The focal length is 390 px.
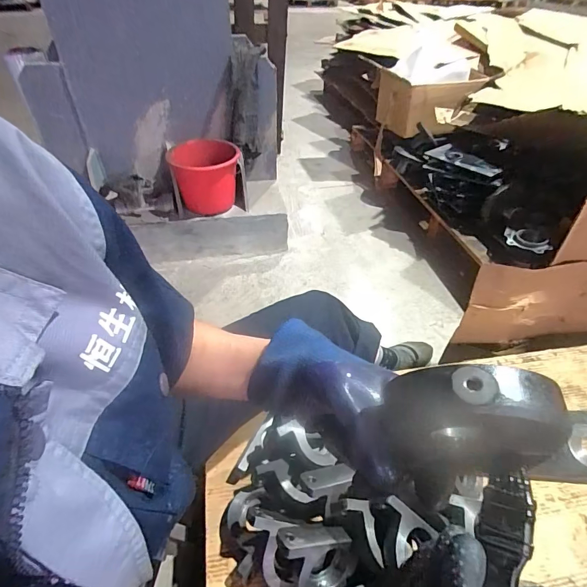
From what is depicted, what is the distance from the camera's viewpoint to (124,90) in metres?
1.206

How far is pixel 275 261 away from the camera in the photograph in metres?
1.340

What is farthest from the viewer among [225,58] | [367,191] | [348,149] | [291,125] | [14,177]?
[291,125]

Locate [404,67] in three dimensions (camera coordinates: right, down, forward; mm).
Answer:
(460, -939, 1597)

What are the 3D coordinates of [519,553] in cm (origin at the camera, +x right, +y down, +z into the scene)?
(10.8, 12.5, 18.4)

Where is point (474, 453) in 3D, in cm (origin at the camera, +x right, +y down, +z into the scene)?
(9.9, 8.8, 21.1)

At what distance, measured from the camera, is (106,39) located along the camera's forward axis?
3.694ft

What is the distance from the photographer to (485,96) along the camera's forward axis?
1.408m

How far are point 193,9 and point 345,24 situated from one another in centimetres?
176.4

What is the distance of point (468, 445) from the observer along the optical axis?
8.35 inches

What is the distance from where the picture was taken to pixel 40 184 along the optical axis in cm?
17.8

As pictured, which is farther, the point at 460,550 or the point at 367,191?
the point at 367,191

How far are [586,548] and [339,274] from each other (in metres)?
0.899

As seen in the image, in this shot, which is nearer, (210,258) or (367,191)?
(210,258)

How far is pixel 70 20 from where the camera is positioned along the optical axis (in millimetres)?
1080

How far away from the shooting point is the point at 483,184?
3.931ft

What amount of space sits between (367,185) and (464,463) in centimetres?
169.2

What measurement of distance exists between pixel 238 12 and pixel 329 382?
179.9 cm

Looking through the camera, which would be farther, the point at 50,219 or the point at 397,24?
the point at 397,24

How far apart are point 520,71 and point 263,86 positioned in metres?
1.052

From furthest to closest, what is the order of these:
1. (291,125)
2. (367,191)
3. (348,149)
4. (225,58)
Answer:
(291,125)
(348,149)
(367,191)
(225,58)

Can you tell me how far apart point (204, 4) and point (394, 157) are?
0.890 meters

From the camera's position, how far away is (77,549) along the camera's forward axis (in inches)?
7.03
